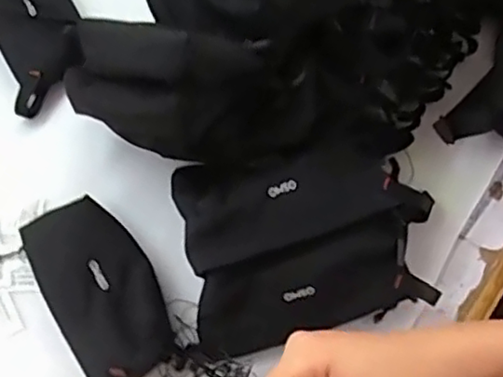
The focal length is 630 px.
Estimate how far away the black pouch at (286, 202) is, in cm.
55.2
